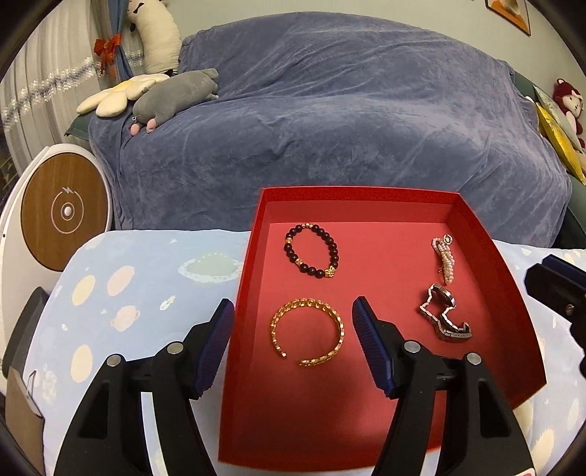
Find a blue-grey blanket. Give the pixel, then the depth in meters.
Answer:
(329,109), 0.607 meters

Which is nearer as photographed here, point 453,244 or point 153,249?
point 453,244

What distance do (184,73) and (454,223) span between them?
1.127m

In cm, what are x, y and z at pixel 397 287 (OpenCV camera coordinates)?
(9.8, 3.9, 19.8)

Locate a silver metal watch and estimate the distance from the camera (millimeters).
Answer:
(443,318), 161 millimeters

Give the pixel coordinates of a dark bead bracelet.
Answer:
[311,255]

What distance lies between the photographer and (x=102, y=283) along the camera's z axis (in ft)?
0.705

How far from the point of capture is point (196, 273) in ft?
0.726

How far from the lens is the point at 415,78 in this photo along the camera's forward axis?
27.01 inches

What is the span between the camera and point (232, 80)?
34.95 inches

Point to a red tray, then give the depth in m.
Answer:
(255,235), 0.196 m

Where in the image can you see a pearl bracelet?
(446,260)

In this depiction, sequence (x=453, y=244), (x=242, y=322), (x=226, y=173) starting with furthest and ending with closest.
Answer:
(x=226, y=173), (x=453, y=244), (x=242, y=322)

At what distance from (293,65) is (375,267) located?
0.992 m

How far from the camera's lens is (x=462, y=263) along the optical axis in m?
0.207

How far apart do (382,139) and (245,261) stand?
576 millimetres

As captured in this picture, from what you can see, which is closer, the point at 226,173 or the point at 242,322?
the point at 242,322

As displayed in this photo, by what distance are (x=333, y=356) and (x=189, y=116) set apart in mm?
866

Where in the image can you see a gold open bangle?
(308,336)

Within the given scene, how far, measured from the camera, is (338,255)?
22.9 centimetres

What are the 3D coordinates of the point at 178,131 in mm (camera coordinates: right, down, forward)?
(-396, -394, 633)

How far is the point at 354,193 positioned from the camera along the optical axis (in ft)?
0.766

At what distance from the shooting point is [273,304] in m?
0.195
